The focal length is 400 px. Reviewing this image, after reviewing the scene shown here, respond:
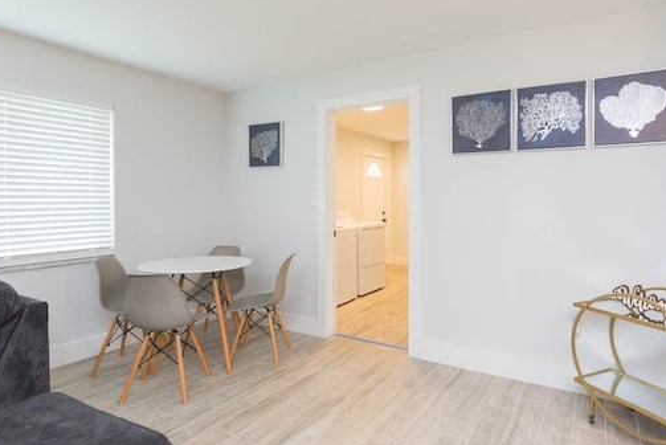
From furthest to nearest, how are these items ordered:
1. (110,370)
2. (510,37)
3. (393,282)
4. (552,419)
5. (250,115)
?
(393,282)
(250,115)
(110,370)
(510,37)
(552,419)

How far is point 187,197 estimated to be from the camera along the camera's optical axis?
3.98m

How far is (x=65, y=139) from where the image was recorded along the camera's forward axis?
10.4 feet

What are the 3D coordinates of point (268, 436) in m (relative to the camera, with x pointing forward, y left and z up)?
(2.16, 0.33, -1.11)

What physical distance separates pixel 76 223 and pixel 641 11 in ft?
13.4

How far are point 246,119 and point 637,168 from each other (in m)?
3.34

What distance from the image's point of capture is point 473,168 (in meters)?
2.80

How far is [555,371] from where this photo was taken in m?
2.53

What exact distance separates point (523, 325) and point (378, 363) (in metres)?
1.09

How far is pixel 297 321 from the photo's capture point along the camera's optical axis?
383cm

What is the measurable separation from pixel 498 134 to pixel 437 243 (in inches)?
35.2

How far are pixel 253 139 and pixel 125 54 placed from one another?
1.26 m

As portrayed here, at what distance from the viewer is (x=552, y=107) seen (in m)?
2.45

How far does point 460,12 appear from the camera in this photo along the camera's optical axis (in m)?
2.31

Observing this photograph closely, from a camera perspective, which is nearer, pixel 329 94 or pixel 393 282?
pixel 329 94

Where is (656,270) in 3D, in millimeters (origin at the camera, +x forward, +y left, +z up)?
(2192, -1873, -279)

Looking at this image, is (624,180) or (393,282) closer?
(624,180)

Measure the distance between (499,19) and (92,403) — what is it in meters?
3.43

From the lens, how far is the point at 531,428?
211 cm

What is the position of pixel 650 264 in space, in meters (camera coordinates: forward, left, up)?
(2.21, -1.85, -0.24)

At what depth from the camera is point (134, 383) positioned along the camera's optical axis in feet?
9.31

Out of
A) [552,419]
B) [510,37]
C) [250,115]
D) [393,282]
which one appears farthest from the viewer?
[393,282]

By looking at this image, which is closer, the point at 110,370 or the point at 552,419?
the point at 552,419
